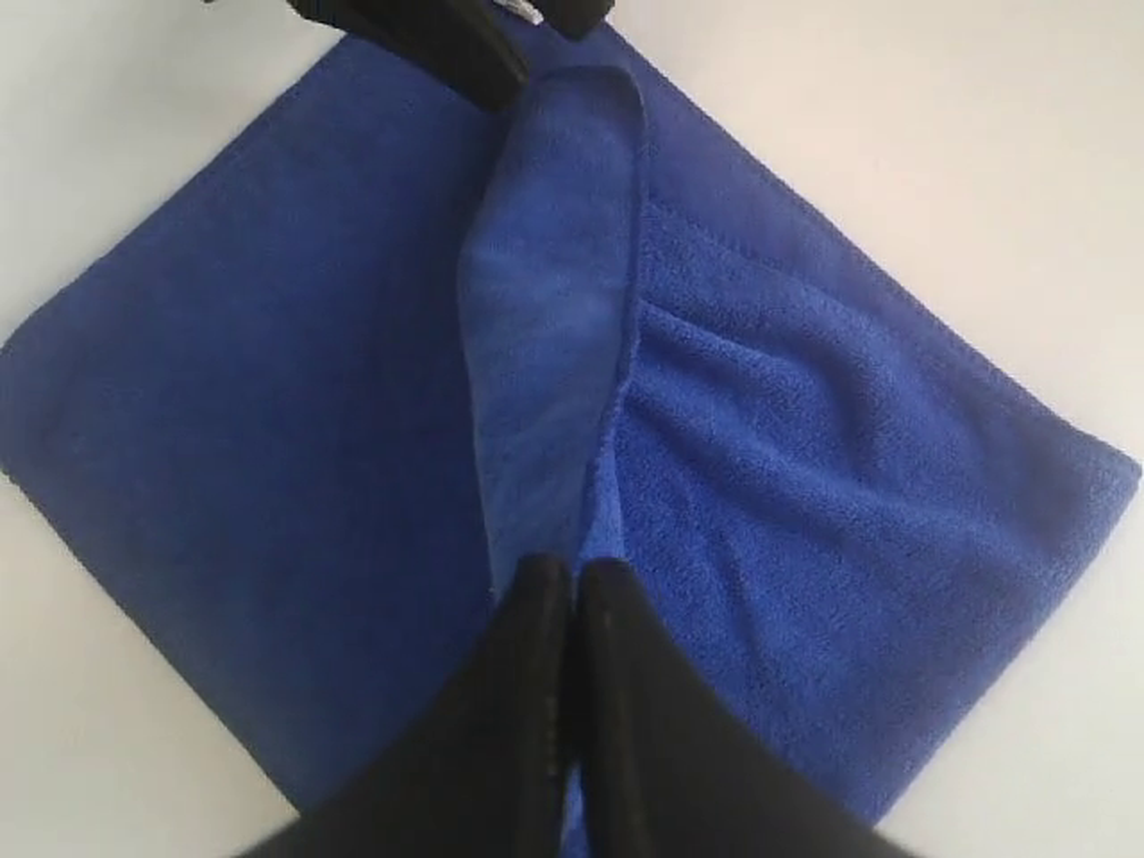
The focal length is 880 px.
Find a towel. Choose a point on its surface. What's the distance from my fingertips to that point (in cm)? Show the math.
Where the fingertips would meet: at (566, 624), depth ≈ 12.0 cm
Towel: at (235, 412), depth ≈ 33.2 cm
Forward = object depth - fingertip depth = 33.2 - 12.0 = 21.2 cm
Right of the fingertips ≈ -12.5 cm
Down from the fingertips ≈ -2.4 cm
Distance = √(forward² + right² + down²) = √(21.2² + (-12.5)² + (-2.4)²) = 24.7 cm
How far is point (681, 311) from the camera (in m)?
0.321
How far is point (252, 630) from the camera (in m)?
0.317
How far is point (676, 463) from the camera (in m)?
0.308
